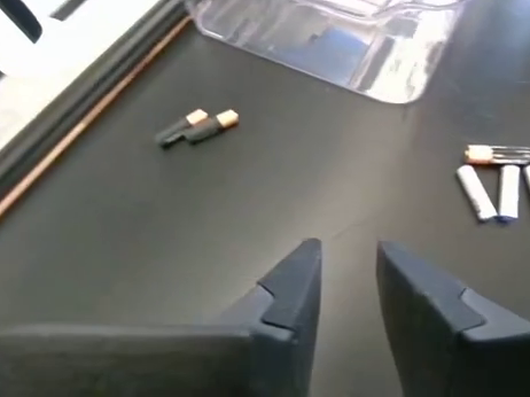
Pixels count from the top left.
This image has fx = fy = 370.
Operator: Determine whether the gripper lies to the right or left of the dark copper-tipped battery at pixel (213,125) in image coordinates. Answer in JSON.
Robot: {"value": "right"}
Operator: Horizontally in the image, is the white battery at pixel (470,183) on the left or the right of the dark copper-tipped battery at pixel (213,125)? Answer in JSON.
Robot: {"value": "right"}
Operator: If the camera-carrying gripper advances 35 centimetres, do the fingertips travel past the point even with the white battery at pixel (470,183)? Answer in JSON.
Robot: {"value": true}
